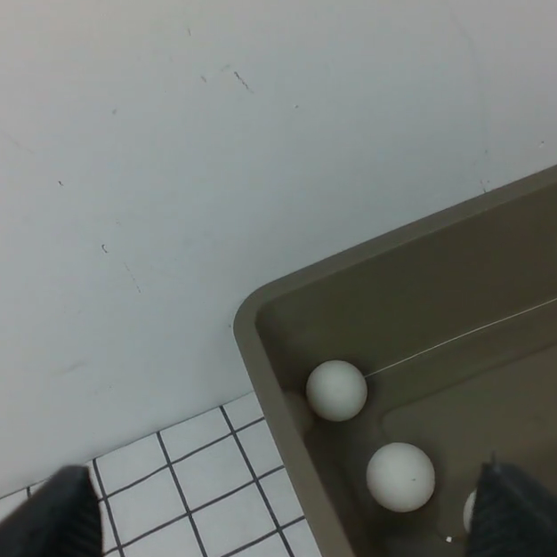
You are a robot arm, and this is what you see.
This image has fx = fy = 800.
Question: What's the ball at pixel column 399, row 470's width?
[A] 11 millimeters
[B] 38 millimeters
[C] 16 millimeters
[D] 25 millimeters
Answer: [B]

